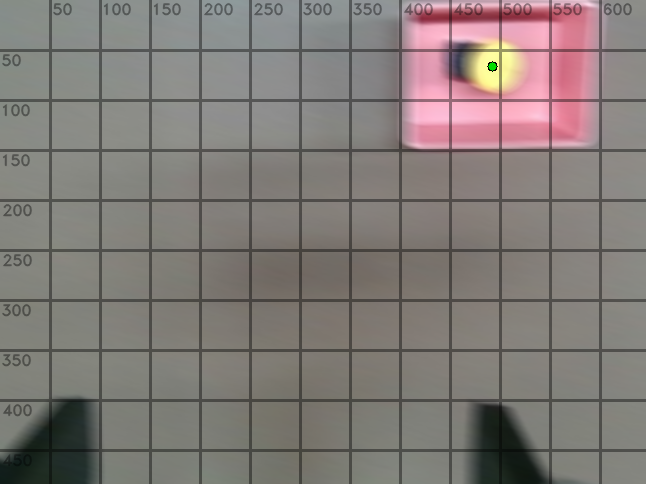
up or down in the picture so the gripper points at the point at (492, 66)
up

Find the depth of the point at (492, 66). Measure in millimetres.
475

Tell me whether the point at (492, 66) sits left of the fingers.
no

